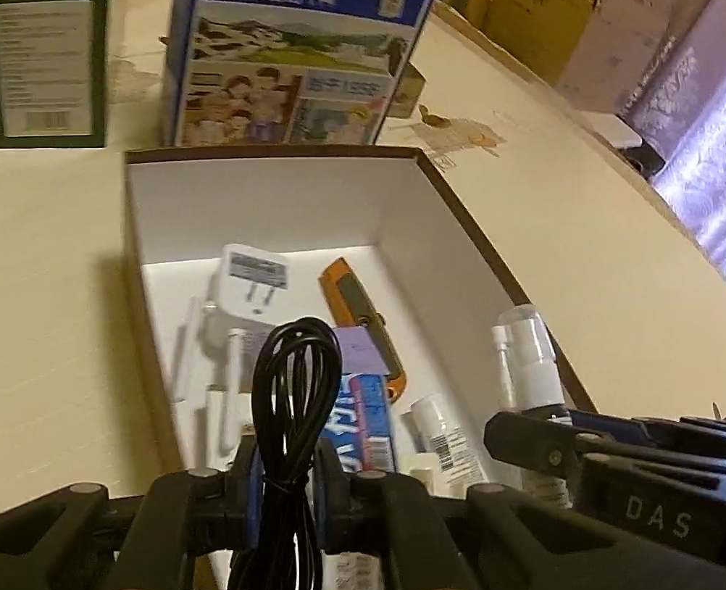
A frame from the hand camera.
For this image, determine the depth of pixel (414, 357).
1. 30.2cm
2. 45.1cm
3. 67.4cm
2
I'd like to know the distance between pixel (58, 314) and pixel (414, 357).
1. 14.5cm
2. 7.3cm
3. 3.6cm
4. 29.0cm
4
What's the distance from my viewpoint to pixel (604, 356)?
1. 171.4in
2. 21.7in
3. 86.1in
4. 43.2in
2
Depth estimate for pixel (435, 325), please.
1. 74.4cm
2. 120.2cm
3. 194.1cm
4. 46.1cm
4
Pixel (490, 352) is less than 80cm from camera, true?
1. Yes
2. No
1
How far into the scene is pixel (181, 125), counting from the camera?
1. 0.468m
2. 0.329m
1
